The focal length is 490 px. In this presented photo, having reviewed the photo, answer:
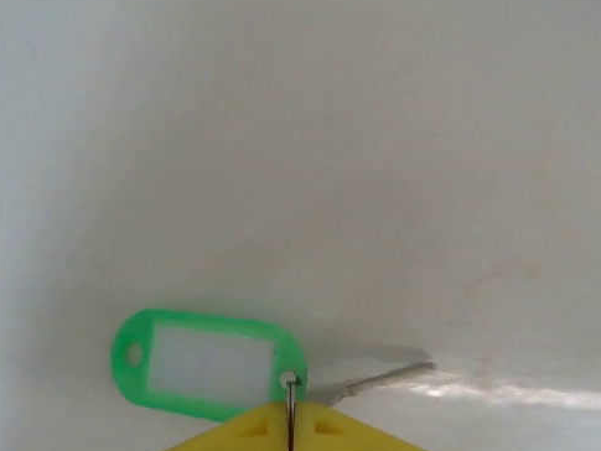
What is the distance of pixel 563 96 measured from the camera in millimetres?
105

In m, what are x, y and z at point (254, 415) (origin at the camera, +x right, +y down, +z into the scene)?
(-0.008, 0.033, 0.083)

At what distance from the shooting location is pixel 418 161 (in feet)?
0.352

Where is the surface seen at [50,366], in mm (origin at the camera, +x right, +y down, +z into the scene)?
(-62, 35, 116)

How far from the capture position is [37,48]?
10.4 centimetres

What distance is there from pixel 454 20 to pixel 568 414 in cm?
9.5

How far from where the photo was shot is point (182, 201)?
0.109m

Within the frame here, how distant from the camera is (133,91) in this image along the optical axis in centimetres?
10.6

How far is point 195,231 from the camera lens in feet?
0.361

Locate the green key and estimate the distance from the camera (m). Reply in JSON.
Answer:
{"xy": [210, 367], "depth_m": 0.115}

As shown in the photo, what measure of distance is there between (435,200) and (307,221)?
0.028 m

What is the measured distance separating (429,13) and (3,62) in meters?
0.092

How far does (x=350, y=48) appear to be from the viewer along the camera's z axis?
10.4 cm

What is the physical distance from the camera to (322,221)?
0.110 m

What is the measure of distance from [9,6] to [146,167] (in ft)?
0.145
